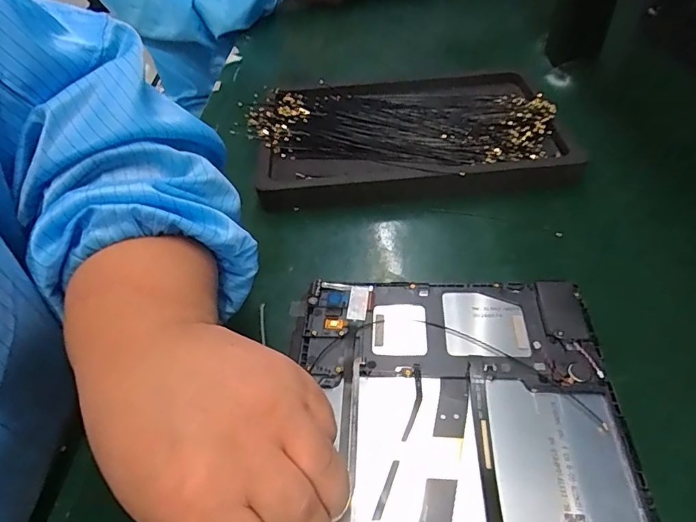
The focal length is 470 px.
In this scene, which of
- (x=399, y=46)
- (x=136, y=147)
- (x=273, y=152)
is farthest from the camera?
(x=399, y=46)

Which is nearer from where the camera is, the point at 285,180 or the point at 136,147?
the point at 136,147

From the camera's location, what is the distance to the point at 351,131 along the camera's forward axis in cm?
38.8

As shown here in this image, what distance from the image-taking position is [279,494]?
6.07 inches

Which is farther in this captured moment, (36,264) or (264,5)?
(264,5)

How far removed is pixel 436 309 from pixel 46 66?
21.9 centimetres

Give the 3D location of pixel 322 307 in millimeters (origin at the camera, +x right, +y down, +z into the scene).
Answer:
(-14, 26, 262)

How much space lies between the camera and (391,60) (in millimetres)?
668

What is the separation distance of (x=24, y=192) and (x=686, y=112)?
461 millimetres

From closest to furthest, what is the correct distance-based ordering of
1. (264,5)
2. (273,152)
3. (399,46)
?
(273,152)
(264,5)
(399,46)

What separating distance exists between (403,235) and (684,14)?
1.068ft

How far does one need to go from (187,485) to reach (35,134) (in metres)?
0.168

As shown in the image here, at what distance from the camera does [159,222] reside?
0.205 m

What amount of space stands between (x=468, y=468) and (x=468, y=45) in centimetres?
52.7

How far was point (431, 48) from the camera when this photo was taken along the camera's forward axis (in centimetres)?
61.7

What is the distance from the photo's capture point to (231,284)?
247 mm

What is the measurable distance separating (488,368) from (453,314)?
0.118 ft

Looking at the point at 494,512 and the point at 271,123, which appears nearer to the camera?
the point at 494,512

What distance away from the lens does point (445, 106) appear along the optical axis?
15.69 inches

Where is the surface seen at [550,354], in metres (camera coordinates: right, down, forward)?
(0.099, 0.046, 0.228)

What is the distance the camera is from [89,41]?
0.754 ft

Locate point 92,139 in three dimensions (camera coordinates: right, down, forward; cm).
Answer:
(-11.4, -5.4, 20.8)

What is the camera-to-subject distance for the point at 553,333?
0.235 metres
